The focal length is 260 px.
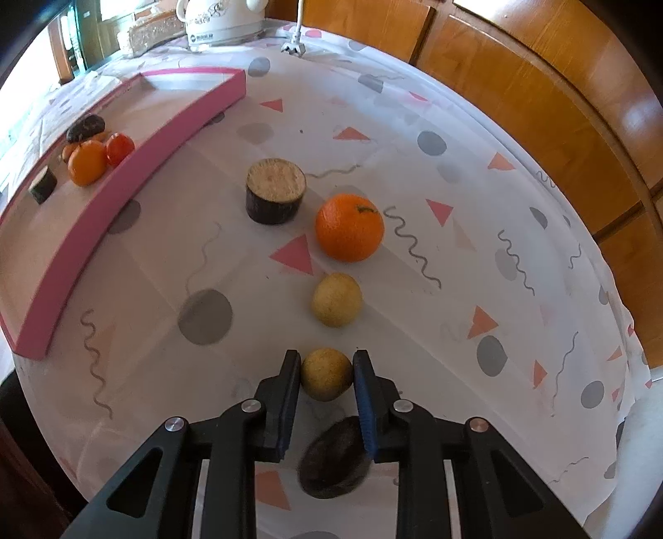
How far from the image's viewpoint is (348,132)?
20.0cm

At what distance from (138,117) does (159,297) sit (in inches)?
8.63

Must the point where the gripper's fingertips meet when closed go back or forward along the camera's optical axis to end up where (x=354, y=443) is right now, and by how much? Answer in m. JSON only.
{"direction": "back", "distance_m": 0.040}

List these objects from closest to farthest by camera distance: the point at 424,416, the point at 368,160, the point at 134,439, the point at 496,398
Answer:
the point at 424,416
the point at 134,439
the point at 496,398
the point at 368,160

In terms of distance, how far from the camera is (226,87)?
0.162 meters

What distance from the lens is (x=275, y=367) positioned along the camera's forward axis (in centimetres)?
12.5

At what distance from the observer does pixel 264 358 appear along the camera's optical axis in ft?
0.413

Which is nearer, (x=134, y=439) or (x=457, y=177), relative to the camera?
(x=134, y=439)

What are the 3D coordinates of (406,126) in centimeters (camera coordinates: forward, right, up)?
(21.1, 8.2, 16.5)

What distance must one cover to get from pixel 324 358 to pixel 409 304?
0.069 meters

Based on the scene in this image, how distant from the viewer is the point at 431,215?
18.3 cm

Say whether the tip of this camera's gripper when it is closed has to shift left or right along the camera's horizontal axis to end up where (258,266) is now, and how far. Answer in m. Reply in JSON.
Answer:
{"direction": "left", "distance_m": 0.040}

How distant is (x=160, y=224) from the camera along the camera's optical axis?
13.8cm

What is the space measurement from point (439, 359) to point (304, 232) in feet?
0.380

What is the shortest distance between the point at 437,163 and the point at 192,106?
223mm

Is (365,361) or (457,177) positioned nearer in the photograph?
(365,361)

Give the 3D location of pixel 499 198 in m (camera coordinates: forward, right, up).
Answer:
(0.200, 0.174, 0.090)

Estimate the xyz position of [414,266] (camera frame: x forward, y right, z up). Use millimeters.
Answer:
(163, 59, 15)

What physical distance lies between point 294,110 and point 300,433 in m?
0.259

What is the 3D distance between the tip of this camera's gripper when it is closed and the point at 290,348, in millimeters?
20

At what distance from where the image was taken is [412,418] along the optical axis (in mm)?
70

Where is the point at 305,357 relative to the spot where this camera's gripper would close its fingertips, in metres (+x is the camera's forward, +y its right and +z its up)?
(0.001, -0.012, 0.001)

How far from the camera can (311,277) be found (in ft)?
0.480

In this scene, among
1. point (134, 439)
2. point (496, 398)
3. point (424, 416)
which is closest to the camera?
point (424, 416)

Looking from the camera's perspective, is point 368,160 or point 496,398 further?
point 368,160

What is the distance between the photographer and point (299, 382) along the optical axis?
11.2 centimetres

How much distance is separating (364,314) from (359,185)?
9.9 centimetres
